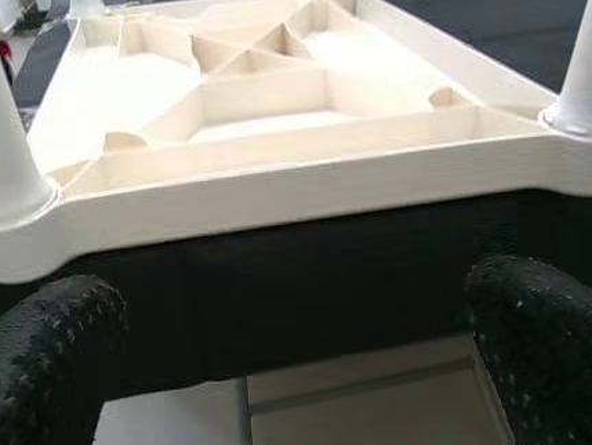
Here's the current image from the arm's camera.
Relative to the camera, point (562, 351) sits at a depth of 3.0 inches.
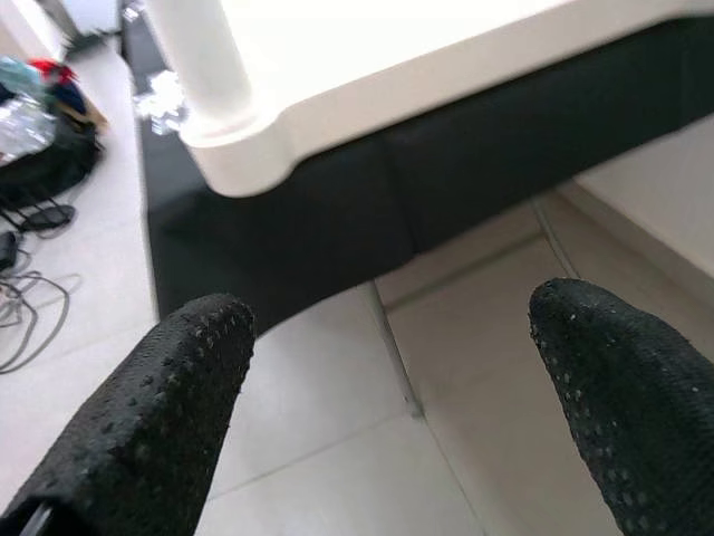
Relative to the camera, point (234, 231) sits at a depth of 9.5 inches.
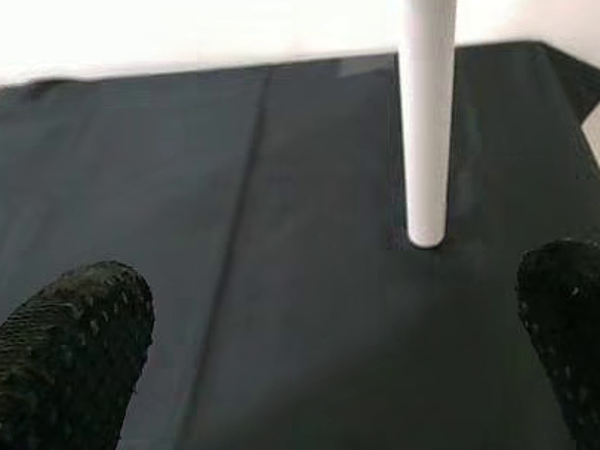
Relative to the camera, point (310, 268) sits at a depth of 17.0 inches.
